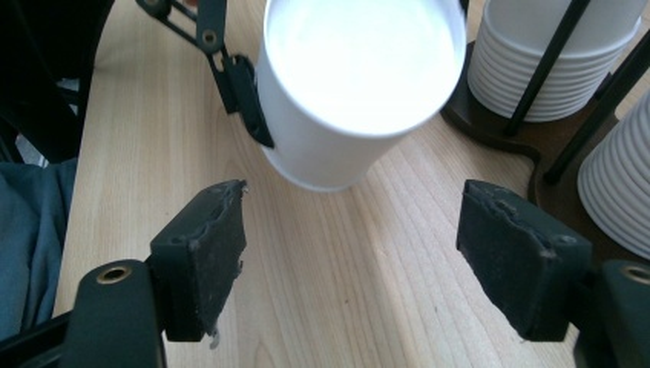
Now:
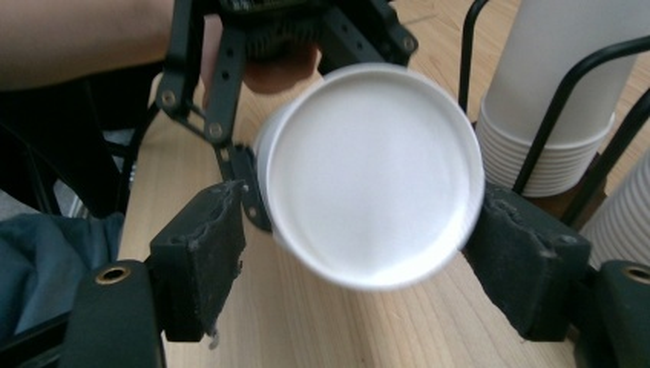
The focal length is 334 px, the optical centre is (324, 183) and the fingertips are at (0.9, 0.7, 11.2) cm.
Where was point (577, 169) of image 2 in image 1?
[592, 85]
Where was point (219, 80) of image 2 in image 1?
out of view
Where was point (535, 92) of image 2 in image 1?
out of view
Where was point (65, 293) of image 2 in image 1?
[10, 242]
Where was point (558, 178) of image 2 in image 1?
[569, 97]
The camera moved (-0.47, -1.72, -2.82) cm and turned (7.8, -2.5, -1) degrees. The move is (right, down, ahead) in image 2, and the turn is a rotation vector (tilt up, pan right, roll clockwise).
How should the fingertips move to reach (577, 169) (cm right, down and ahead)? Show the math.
Same point in image 1: (592, 85)
Lens distortion: small
Corrected for the turn = (592, 85) rotated by (-7.8, 2.5, 1) degrees = (610, 135)
Disparity in y = 135 - 169 = -34 px
Pixels from centre = 135 - 183 = -48 px
Depth = (focal length · move down - pixels from centre · move ahead) / disparity = (334 · (-1.72) - (-48) · (-2.82)) / (-34) = (-574.48 - 135.36) / (-34) = -709.84 / (-34) = 20.9 cm
Right of the camera ≈ 16.0 cm
Down from the camera ≈ -0.9 cm
From the fingertips = (right, down, depth) - fingertips = (16.0, -0.9, 20.9) - (0.9, 0.7, 11.2) = (15.1, -1.6, 9.7) cm
Between the fingers? no
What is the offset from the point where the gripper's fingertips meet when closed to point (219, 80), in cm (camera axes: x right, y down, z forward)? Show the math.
Same point in image 1: out of view, so can't triangulate
Depth by eye ≈ 13.6 cm
Right of the camera = (x - centre x) · depth / focal length = (219 - 324) · 13.6 / 334 = -4.3 cm
Down from the camera = (y - centre y) · depth / focal length = (80 - 183) · 13.6 / 334 = -4.2 cm
From the fingertips = (right, down, depth) - fingertips = (-4.3, -4.2, 13.6) - (0.9, 0.7, 11.2) = (-5.2, -4.9, 2.4) cm
Between the fingers? no
